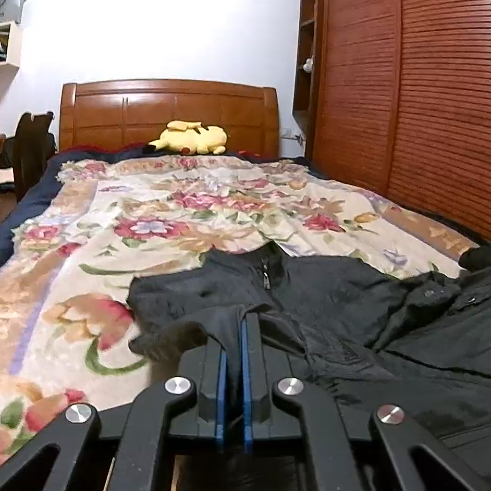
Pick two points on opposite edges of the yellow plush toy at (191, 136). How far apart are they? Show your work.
Actual size ≈ 37.9 cm
Edges: (160, 135), (226, 139)
Size in pixels = √((226 − 160)² + (139 − 135)²) = 66 px
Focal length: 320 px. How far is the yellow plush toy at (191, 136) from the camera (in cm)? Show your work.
Depth = focal length × actual size ÷ size in pixels = 320 × 37.9 ÷ 66 = 183.8 cm
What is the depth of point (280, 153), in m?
2.25
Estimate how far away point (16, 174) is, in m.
1.09
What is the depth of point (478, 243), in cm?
81.2
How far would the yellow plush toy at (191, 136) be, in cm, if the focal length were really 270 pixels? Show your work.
Depth = focal length × actual size ÷ size in pixels = 270 × 37.9 ÷ 66 = 155.0 cm
